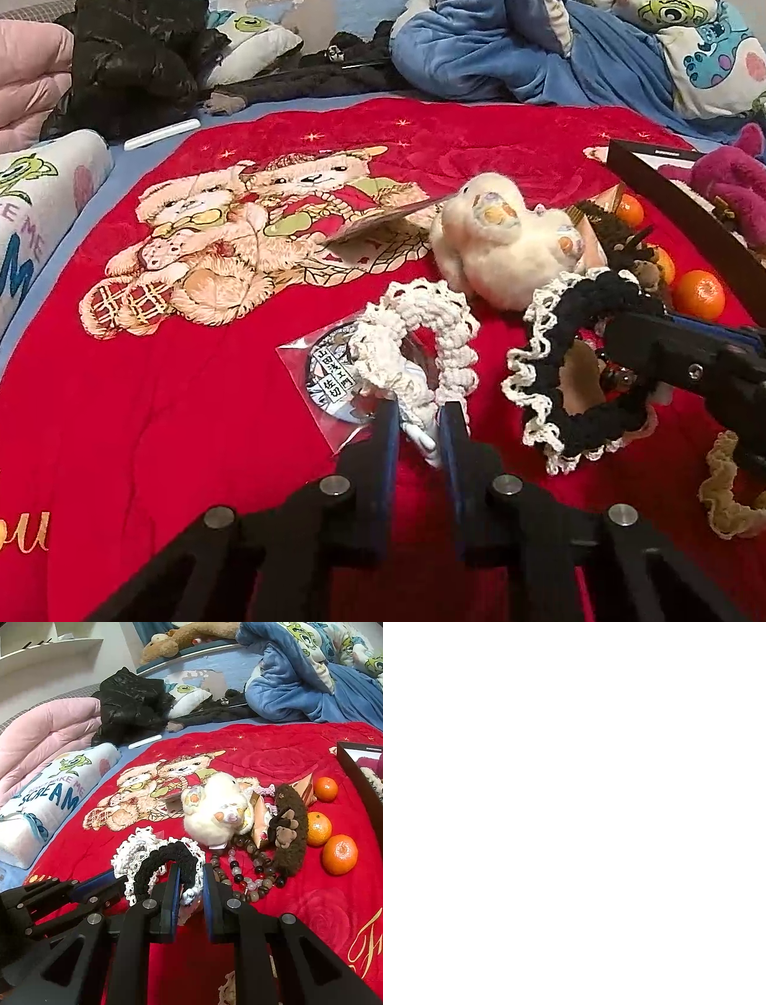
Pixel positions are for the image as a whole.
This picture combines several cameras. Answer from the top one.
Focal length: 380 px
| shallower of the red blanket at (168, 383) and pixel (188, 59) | red blanket at (168, 383) |
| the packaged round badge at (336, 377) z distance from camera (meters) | 0.17 |
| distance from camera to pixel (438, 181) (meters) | 0.35 |
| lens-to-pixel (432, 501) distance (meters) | 0.13 |
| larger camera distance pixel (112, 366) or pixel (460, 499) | pixel (112, 366) |
